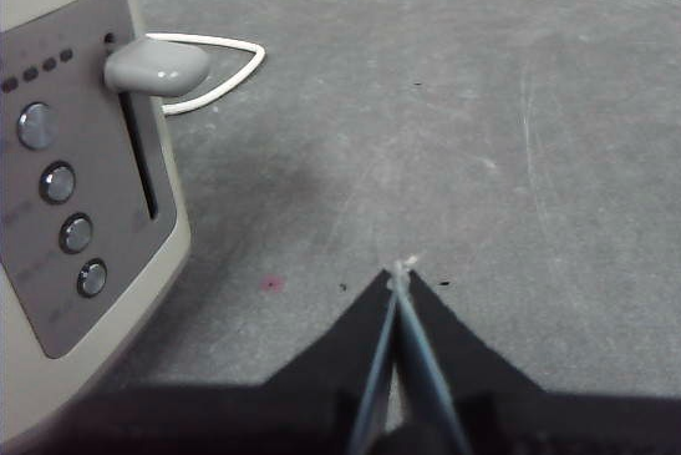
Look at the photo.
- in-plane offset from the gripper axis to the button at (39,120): 11.1 cm to the left; 2.5 cm up.
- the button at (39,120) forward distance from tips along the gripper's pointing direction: 4.9 cm.
